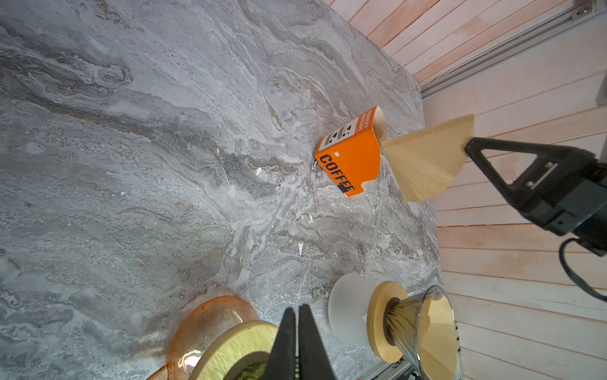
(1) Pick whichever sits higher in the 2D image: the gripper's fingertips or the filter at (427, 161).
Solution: the filter at (427, 161)
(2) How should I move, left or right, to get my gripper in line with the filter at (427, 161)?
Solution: right
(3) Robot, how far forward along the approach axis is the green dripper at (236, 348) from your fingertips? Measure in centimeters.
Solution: about 4.1 cm
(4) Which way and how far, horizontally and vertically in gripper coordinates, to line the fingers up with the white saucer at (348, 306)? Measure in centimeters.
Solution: right by 8.0 cm, down by 19.7 cm
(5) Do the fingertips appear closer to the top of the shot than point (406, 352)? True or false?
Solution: true
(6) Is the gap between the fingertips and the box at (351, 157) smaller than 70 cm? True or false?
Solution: true
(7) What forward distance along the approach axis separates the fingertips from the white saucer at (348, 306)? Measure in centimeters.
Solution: about 15.7 cm
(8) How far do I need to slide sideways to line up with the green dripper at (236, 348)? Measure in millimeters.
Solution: left by 48 mm
